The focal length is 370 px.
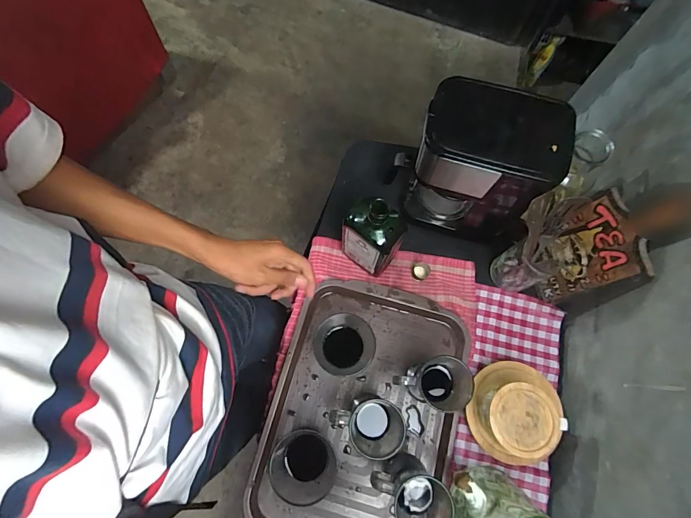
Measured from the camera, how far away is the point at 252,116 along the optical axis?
1.666m

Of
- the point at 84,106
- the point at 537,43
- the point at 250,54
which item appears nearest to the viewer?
the point at 84,106

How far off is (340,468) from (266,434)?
134 mm

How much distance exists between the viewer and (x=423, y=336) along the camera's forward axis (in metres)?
0.671

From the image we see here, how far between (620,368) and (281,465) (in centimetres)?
52.4

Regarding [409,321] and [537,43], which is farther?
[537,43]

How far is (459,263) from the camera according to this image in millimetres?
722

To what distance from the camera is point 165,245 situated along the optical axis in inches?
16.55

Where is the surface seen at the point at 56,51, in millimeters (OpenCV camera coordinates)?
(-1084, -779, 1388)

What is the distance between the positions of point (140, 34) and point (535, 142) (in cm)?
154.6

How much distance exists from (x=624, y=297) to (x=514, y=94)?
35.0cm

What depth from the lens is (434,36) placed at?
194.3 cm

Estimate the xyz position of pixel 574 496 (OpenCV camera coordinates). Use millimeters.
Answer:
(352, 365, 569)

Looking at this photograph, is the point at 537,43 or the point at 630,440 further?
the point at 537,43

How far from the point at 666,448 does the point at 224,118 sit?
68.11 inches

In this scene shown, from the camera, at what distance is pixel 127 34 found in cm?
140.1

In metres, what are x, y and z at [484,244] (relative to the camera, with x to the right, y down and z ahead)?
(0.273, -0.029, 0.728)

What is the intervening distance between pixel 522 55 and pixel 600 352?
2.023 m

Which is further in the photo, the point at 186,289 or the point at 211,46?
the point at 211,46

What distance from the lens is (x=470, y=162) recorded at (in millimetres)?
500

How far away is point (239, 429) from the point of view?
745 mm

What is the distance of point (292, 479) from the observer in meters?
0.550

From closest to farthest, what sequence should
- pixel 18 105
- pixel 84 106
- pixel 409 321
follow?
pixel 18 105 → pixel 409 321 → pixel 84 106
